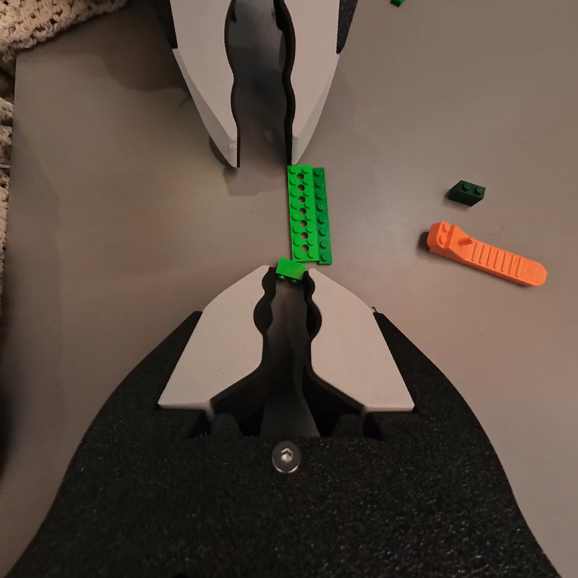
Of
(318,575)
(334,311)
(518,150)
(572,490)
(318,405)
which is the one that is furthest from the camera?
(518,150)

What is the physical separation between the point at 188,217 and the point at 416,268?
0.14m

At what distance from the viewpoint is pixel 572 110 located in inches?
6.80

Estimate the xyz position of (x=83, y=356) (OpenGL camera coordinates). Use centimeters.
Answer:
(-11.5, -3.8, -13.6)

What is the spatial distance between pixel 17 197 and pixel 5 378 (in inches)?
4.27

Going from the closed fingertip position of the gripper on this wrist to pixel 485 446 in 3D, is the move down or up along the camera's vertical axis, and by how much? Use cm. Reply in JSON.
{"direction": "down", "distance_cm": 4.5}

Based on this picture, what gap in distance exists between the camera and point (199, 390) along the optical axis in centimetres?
6.6

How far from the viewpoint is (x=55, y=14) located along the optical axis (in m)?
0.17

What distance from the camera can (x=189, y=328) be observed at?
86 mm

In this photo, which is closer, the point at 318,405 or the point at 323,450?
the point at 323,450

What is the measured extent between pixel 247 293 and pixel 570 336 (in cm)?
19.2

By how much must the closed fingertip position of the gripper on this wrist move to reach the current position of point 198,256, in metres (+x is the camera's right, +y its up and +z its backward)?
(-0.056, 0.010, -0.005)

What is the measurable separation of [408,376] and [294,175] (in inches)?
5.27

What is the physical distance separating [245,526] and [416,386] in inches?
2.05

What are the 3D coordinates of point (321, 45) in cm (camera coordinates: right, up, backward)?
(1.5, 11.7, -11.6)

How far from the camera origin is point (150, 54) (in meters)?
0.17

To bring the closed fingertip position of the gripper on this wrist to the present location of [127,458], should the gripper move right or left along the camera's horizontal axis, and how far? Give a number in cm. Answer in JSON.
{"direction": "left", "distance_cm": 3.5}

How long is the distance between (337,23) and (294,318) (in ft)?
0.48

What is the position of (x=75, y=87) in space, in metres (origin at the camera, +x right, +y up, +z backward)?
(-0.146, 0.138, -0.166)

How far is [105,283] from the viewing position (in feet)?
0.47

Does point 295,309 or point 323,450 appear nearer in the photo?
point 323,450

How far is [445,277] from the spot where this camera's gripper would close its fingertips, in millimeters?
97

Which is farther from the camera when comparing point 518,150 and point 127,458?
point 518,150

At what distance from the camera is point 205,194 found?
0.15 m

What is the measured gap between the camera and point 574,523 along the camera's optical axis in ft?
0.42

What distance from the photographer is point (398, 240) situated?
15.3cm

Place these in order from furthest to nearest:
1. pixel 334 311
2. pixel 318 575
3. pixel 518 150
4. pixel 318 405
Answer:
pixel 518 150 → pixel 334 311 → pixel 318 405 → pixel 318 575
